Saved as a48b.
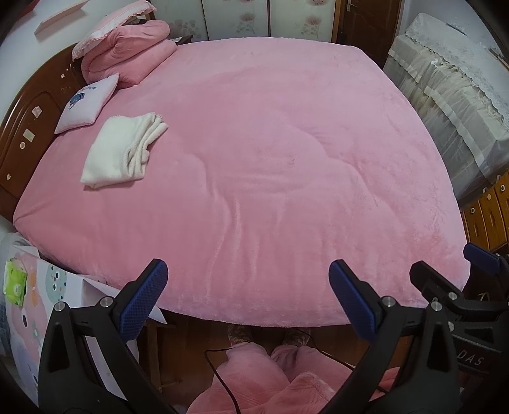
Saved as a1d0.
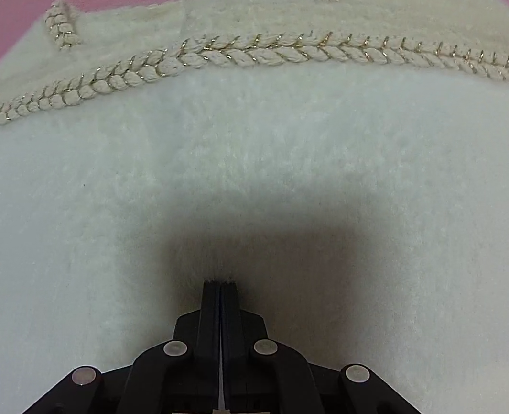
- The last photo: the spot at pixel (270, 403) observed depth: 66 mm
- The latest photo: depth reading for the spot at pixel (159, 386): 60 mm
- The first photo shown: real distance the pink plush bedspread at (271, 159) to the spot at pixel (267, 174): 63 mm
